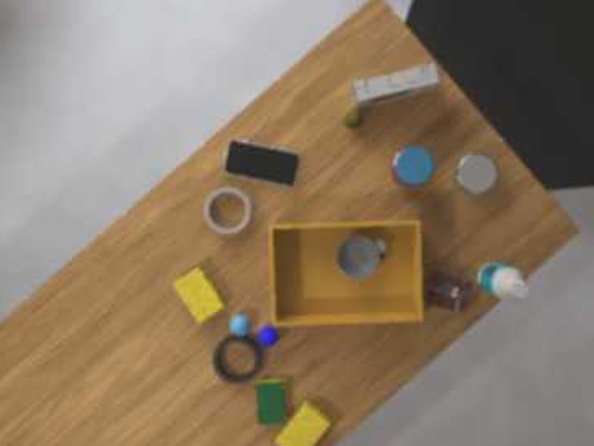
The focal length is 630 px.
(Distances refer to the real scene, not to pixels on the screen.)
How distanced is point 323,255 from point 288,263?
77 mm

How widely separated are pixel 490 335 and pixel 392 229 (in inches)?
37.87

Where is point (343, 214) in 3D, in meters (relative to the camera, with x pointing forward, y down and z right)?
(1.322, -0.017, 0.098)

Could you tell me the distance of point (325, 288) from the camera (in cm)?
132.4

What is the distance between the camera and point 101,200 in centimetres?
215.4

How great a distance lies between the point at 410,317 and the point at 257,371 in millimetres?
338

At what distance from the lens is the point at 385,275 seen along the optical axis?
4.316ft

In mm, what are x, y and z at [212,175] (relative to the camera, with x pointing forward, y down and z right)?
(1338, -97, -172)

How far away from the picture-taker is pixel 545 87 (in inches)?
53.62

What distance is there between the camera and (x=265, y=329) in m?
1.305

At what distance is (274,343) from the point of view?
1.307 meters

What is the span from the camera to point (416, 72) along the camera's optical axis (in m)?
1.218

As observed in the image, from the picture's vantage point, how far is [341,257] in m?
1.308

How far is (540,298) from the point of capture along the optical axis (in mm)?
2064

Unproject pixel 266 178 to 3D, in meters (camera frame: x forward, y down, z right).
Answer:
(1.322, -0.091, -0.061)
